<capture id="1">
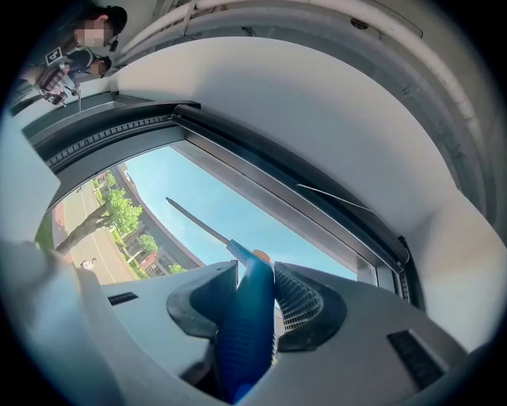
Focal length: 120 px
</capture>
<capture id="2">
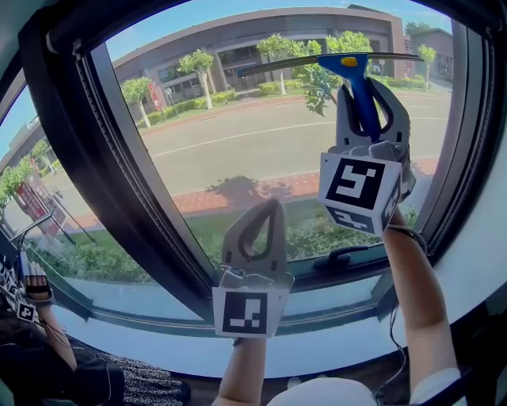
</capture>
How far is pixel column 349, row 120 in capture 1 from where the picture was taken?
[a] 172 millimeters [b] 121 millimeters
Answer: [a]
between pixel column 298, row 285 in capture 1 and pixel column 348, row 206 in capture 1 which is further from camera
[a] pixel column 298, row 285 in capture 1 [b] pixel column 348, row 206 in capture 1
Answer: [b]
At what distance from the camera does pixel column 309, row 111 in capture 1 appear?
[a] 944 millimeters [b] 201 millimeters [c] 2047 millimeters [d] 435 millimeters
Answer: [b]
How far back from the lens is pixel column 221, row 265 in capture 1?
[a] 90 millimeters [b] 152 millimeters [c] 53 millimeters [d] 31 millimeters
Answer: [a]
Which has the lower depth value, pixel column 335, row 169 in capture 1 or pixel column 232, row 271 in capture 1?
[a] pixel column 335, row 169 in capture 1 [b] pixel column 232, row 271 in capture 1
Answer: [b]
